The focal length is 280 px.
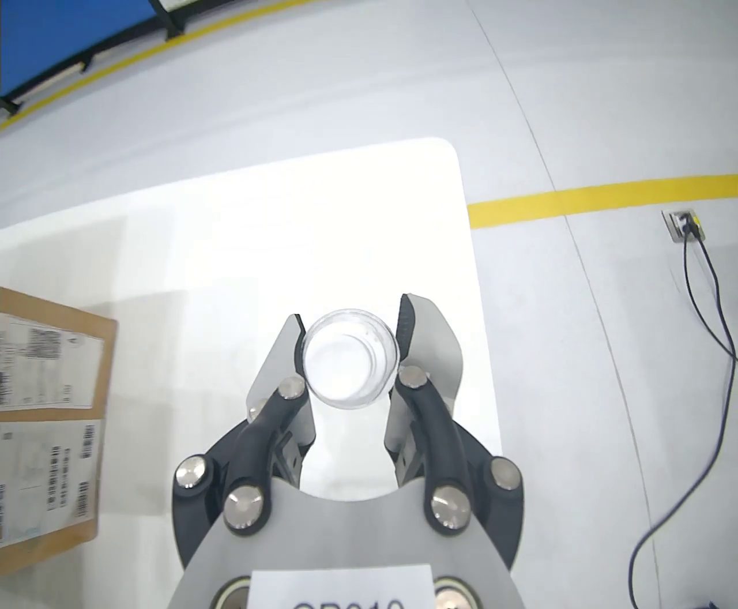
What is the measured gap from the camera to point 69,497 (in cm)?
23.1

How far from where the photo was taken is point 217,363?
0.28 metres

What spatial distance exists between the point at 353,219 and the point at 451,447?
10.45 inches

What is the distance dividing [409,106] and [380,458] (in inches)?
52.43

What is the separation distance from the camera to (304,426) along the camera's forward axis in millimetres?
88

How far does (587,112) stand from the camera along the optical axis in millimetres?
1008

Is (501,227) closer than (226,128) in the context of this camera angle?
Yes

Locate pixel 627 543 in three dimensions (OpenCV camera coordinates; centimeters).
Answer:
(62.8, 57.3, 58.5)

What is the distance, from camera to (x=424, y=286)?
27.0cm

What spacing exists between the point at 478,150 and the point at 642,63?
894 millimetres

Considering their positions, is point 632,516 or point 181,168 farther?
point 181,168

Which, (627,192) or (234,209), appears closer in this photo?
(234,209)

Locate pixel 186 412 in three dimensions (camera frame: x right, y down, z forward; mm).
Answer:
(-176, 112, 276)

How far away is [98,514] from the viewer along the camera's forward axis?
10.24 inches

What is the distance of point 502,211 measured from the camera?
2.987 ft

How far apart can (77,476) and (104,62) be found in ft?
9.01

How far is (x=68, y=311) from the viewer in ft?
0.82

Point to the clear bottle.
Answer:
[350,364]
